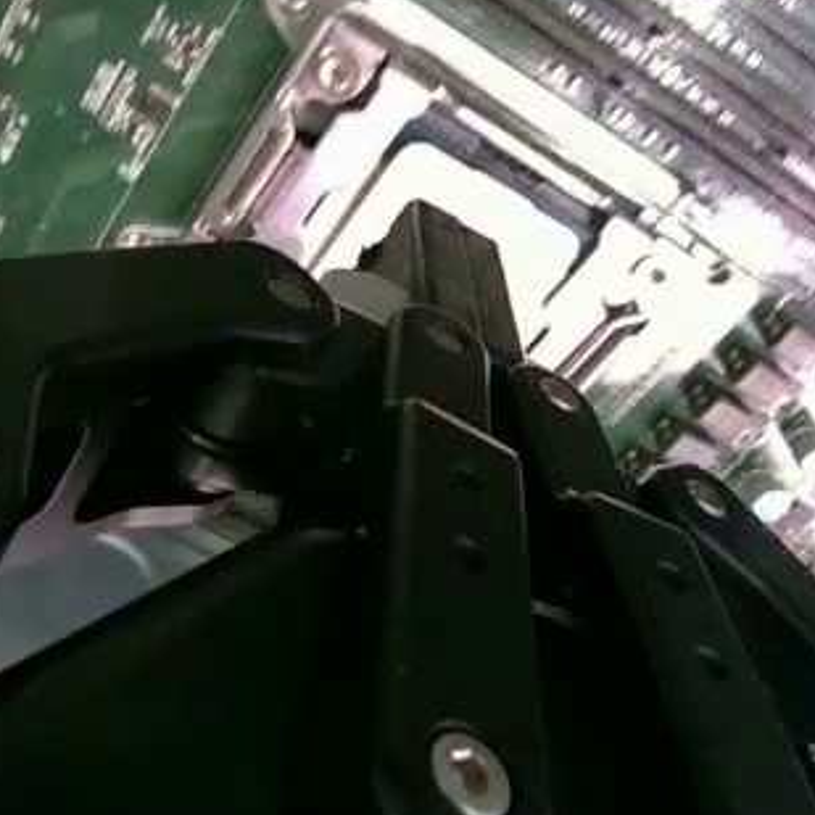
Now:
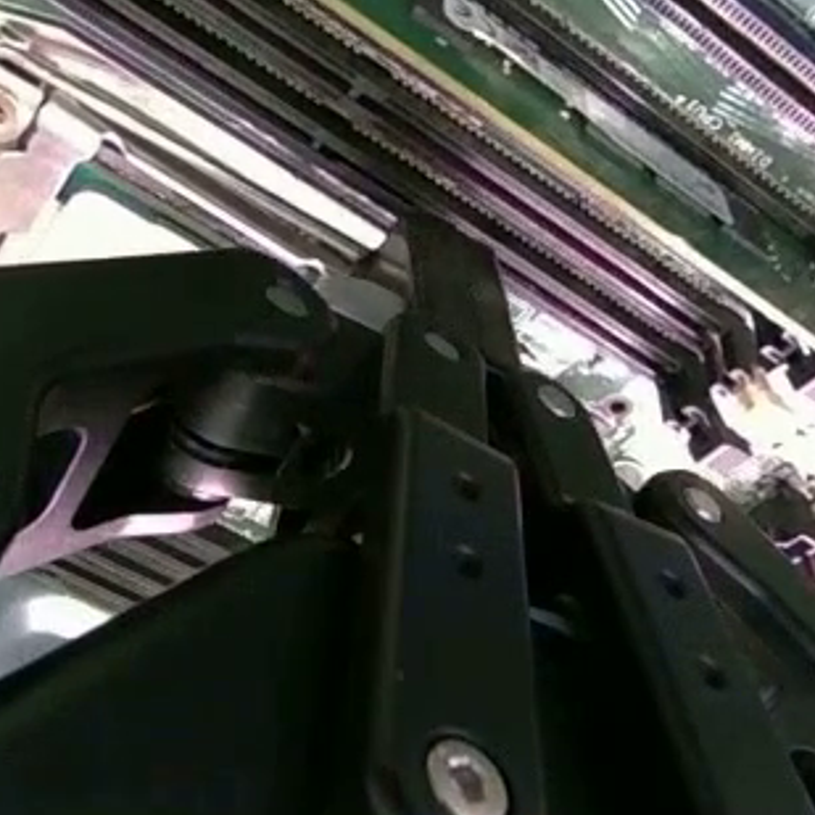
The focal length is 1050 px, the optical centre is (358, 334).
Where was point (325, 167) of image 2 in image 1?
[624, 109]
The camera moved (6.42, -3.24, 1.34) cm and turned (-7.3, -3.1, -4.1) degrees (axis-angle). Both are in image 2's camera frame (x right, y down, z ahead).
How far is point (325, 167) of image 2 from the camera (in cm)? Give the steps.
Same point in image 1: (624, 109)
Lens distortion: small
Without the rotation = (624, 109) rotated by (7.3, 3.1, 4.1) degrees = (717, -17)
Shift in x = 717 - 325 = 392 px
Pixels from centre = 717 - 358 = 359 px
Depth = (focal length * move right - pixels from centre * move ahead) / shift = (1050 * 6.42 - 359 * 1.34) / 392 = (6741 - 481.06) / 392 = 6259.94 / 392 = 16.0 cm
